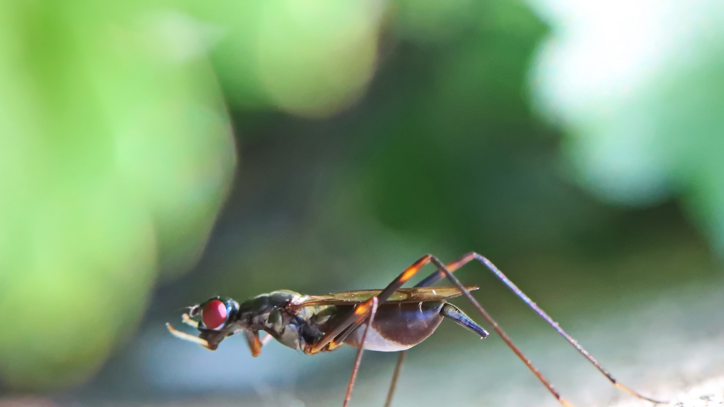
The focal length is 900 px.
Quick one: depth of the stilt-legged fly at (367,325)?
2.2 cm.

